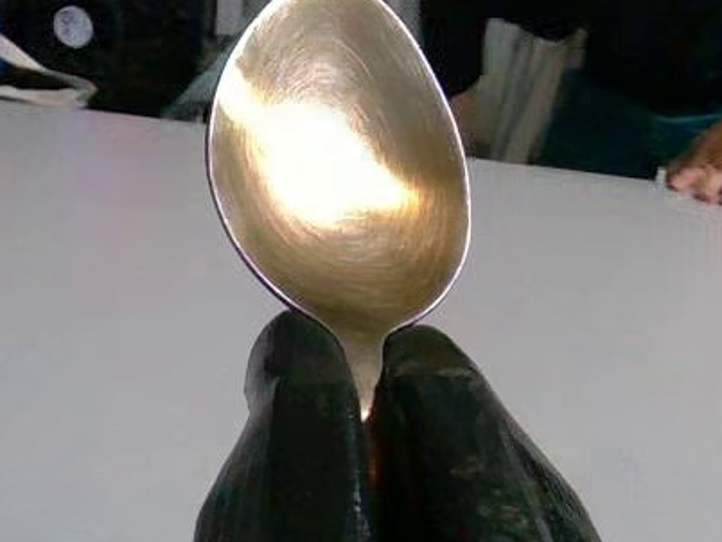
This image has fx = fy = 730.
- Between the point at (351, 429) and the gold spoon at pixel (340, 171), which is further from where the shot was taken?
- Farther: the gold spoon at pixel (340, 171)
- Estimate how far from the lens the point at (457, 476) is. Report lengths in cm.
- Around 6.4 cm.
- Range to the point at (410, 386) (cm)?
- Roughly 7.7 cm.
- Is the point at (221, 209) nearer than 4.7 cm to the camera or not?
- No
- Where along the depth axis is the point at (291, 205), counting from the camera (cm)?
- Roughly 11.7 cm.
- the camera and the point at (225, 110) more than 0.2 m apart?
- No
